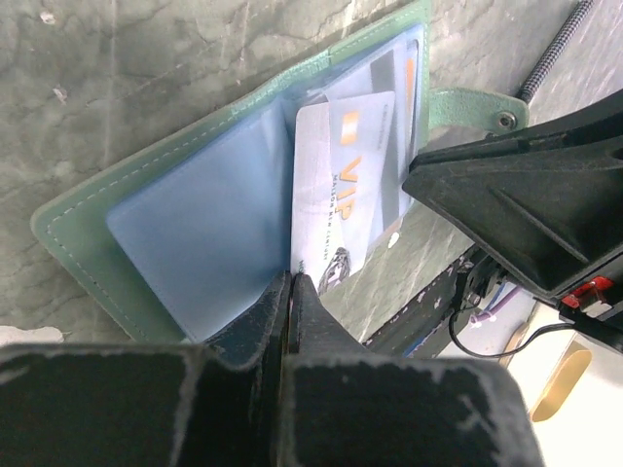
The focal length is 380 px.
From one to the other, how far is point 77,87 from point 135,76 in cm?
1.4

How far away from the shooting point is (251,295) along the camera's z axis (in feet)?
0.468

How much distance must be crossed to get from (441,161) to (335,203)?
0.201 feet

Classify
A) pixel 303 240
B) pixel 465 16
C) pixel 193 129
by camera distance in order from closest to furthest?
pixel 193 129
pixel 303 240
pixel 465 16

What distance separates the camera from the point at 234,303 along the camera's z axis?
138 mm

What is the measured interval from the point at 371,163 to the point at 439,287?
0.613 ft

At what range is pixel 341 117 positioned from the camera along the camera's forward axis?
0.135 metres

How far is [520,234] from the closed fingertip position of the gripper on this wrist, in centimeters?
9.4

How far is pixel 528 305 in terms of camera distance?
690 millimetres

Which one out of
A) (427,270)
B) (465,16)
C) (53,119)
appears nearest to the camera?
(53,119)

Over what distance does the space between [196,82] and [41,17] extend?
0.119 feet

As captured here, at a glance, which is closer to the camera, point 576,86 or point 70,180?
point 70,180

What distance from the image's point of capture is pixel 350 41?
136mm

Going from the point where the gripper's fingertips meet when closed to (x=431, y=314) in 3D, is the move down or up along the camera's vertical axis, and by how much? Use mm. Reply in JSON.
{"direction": "down", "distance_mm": 48}

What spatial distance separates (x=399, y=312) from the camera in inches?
10.86

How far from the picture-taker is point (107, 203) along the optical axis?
0.100 m

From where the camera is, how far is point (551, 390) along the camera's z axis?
80.5cm

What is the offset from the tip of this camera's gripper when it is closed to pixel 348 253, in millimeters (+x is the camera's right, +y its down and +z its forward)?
(16, -11, 24)

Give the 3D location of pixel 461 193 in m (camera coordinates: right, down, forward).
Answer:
(0.066, -0.019, 0.166)

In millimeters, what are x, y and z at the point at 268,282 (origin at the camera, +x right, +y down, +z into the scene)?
(-16, 18, 147)

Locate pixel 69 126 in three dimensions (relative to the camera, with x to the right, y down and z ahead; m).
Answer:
(-0.057, -0.026, 0.089)

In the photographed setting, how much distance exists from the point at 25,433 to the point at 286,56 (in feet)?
0.389

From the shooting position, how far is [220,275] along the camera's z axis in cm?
12.9

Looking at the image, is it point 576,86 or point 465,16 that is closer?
point 465,16

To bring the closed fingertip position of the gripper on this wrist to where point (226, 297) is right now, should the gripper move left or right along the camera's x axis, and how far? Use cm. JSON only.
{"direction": "left", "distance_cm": 3.1}

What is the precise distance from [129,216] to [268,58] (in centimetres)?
6.3
